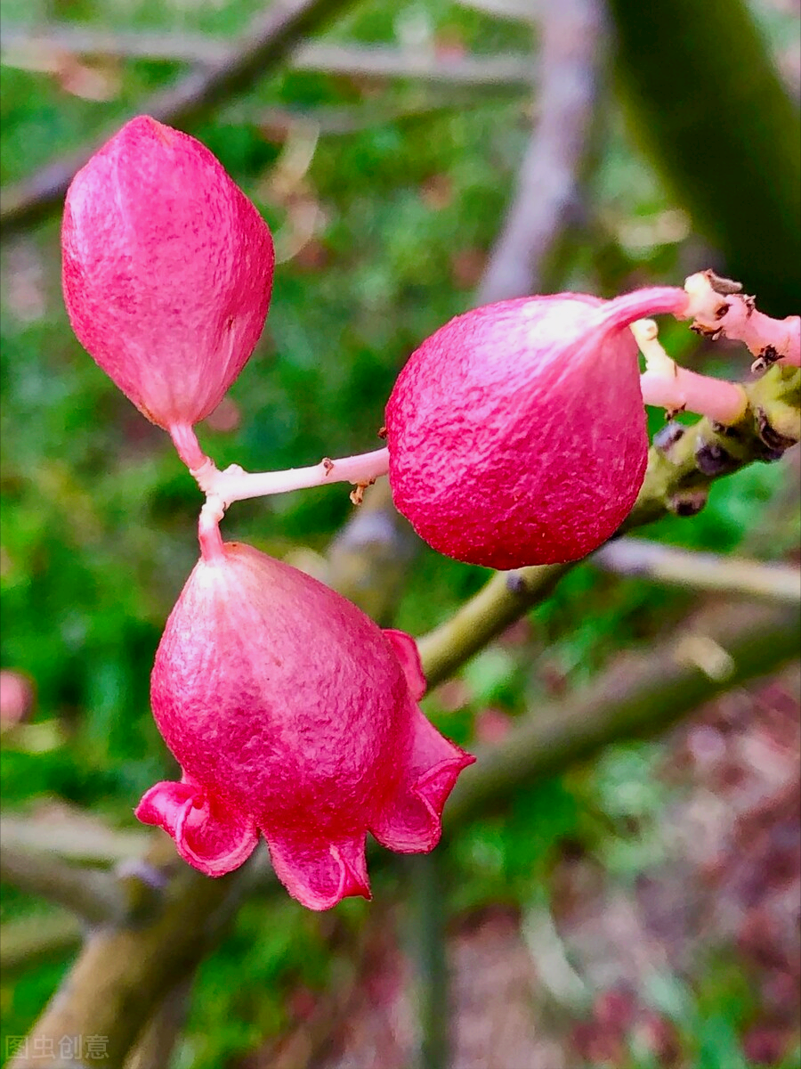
> how wide would u say the oval pink fruit near (522, 428) is
Tell me briefly.
I'd estimate 0.015 metres.
> how wide would u say the bell-shaped pink fruit near (290, 729) is
Tell me briefly.
I'd estimate 0.021 metres.
> The oval pink fruit near (522, 428) — depth? Tell me briefly.
Close to 0.083 metres.
> Tell me the distance from the camera to the bell-shaped pink fruit near (290, 729). Tell me briefly.
Roughly 0.094 metres from the viewpoint.
> The oval pink fruit near (522, 428) is how far from the bell-shaped pink fruit near (290, 729)? Tell me briefly.
I get 0.025 metres.
